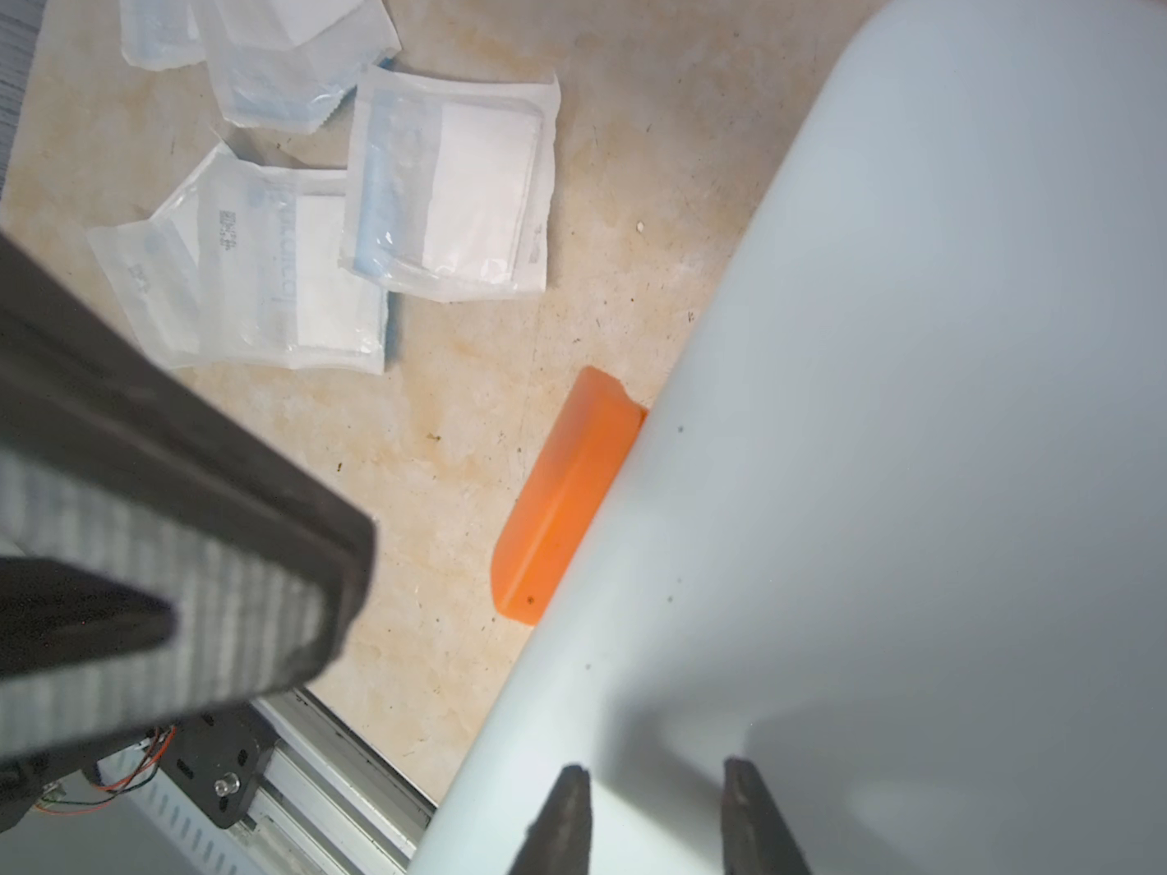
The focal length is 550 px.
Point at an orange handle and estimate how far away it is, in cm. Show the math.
Pixel: (584, 453)
Edges: (503, 614), (619, 382)
Size in the image = √((619 - 503)² + (614 - 382)²) = 259 px
Real size ≈ 4.7 cm
Distance = focal length × real size / size in the image = 550 × 4.7 / 259 = 10.0 cm
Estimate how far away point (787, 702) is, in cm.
8.9
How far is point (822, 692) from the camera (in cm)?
8.7
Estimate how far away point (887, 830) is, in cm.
8.5
